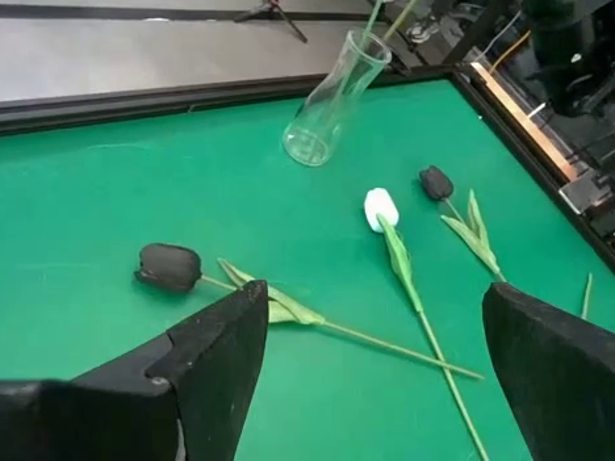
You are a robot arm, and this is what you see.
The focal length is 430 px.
**Counting sideways only, which of the stem at (x=344, y=330) or the black tulip at (x=170, y=263) sits farther from the right side of the frame?
1) the stem 2) the black tulip**
2)

**Which gripper side, left or right, should face the black tulip at (x=170, y=263) for a sideways push, as the camera sees it?
1) left 2) right**
1)

